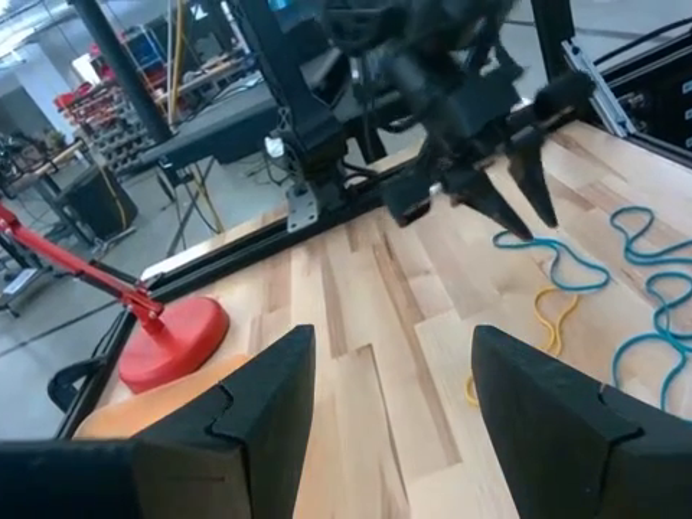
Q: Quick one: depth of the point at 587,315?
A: roughly 37cm
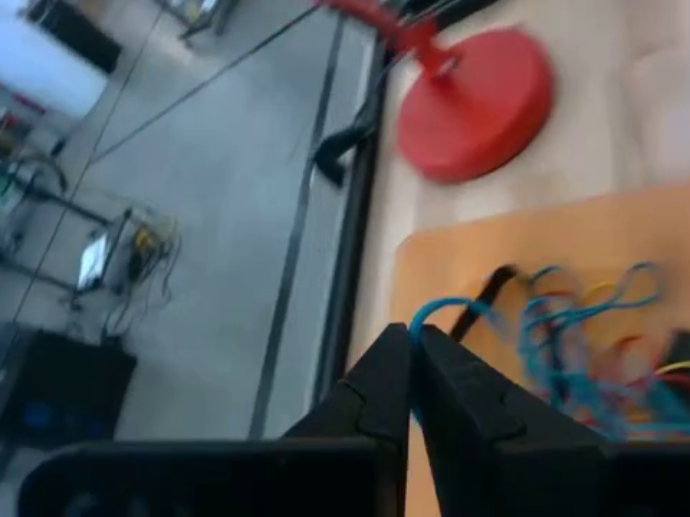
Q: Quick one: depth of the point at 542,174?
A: roughly 34cm
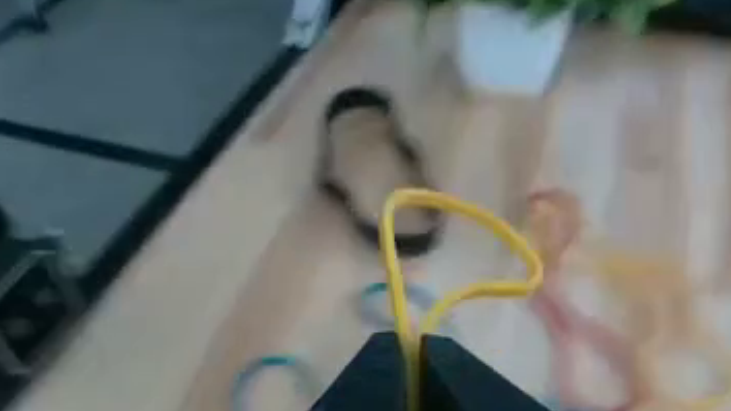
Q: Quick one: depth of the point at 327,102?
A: roughly 47cm
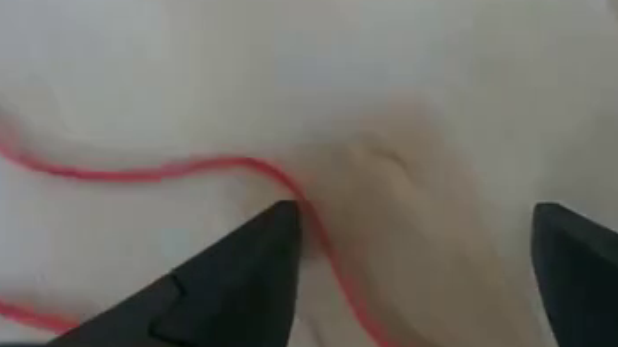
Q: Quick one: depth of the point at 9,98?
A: roughly 11cm
